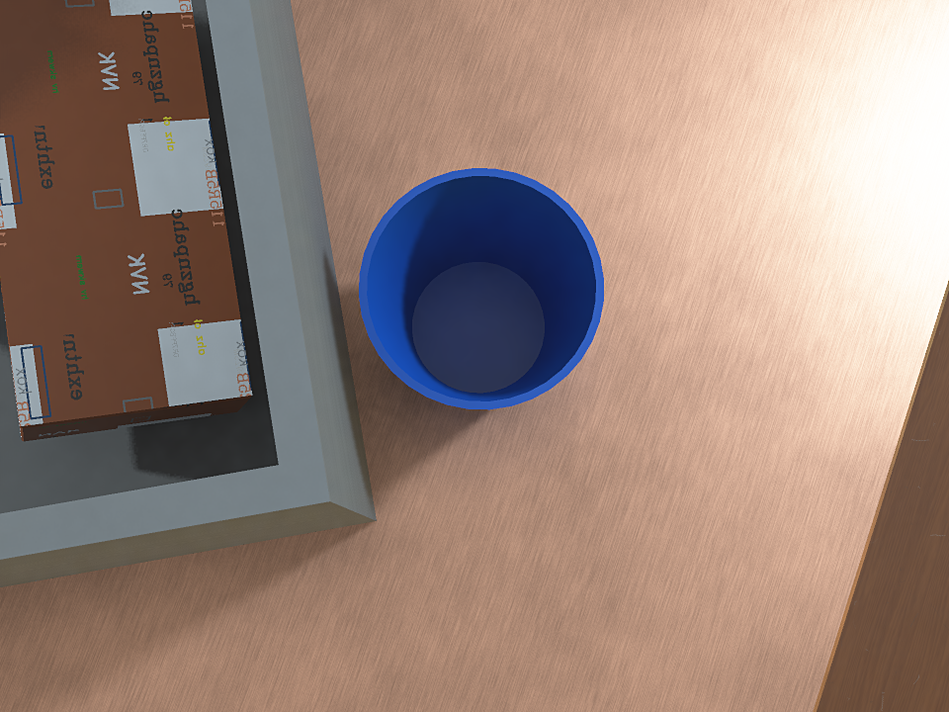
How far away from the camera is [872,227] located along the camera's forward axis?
0.626 m

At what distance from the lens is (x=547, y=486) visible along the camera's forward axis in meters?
0.609

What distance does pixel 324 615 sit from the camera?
23.65 inches

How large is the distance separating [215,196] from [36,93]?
0.080 meters

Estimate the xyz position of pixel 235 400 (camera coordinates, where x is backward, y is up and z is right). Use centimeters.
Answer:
(-57.0, -1.8, -9.5)

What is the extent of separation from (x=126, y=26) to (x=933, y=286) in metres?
0.359

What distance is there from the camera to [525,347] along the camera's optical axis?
24.14 inches

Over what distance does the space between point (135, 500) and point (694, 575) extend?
29.0 centimetres

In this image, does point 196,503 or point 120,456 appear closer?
point 196,503

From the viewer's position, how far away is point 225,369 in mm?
569

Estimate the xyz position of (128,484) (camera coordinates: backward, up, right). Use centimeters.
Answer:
(-60.4, -5.4, -14.6)

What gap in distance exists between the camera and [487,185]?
1.764 ft

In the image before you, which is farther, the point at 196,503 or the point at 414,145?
the point at 414,145

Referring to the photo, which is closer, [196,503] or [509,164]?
[196,503]

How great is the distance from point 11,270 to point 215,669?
0.604 ft

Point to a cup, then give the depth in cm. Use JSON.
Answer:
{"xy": [481, 289], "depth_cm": 61.6}

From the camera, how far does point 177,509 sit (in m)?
0.388

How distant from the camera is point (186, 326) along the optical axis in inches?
22.34
